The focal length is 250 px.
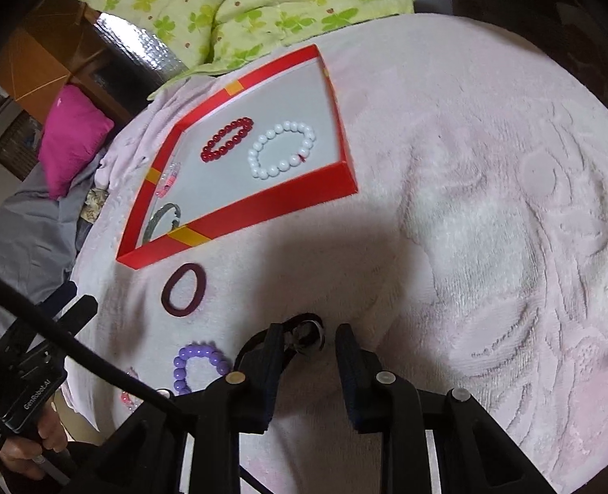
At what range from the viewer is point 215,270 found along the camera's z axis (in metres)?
0.185

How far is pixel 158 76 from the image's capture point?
0.751 m

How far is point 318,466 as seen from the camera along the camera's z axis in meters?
0.094

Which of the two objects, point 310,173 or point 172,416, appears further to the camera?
point 310,173

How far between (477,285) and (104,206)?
760 millimetres

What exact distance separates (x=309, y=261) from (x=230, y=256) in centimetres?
6.7

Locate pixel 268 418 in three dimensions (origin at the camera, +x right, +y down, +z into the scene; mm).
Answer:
(-12, 55, 66)

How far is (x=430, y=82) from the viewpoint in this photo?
0.617 ft

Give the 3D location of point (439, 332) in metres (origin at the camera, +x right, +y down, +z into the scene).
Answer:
(0.065, 0.040, 0.102)

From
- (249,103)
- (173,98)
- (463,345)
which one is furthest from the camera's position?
(173,98)

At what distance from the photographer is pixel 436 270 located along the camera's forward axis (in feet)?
0.378

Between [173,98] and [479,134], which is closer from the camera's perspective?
[479,134]

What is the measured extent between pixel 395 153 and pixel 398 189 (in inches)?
1.40

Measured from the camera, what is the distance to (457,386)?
0.087m

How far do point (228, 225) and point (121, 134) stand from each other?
2.480 ft

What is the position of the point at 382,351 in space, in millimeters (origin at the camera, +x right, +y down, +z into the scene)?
(39, 51, 110)

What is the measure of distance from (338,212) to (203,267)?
0.116 m

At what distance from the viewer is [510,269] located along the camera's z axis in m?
0.098

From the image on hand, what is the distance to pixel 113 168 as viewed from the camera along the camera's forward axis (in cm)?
54.5

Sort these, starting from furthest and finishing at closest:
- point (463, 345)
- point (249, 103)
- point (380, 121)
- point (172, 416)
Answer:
point (249, 103) > point (380, 121) > point (463, 345) > point (172, 416)

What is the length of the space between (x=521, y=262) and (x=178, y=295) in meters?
0.248

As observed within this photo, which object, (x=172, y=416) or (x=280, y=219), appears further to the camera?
(x=280, y=219)

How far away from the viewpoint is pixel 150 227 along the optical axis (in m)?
0.268
